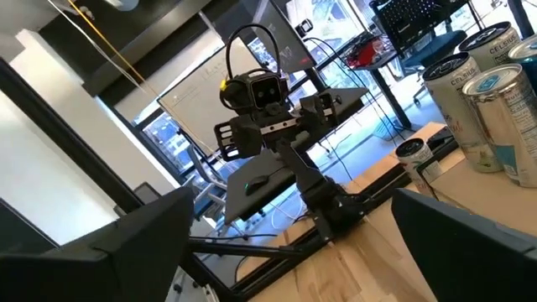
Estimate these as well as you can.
Operator: From the camera's view, which side of the silver can at x=446, y=76, left or right, is farther from the gripper? Answer in JSON.
Robot: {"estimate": "right"}
Operator: If the gripper moved sideways into the white can at x=489, y=44, which side of the gripper, left or right, would lead into the contact, as the camera sees it? Answer in JSON.
Robot: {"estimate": "right"}
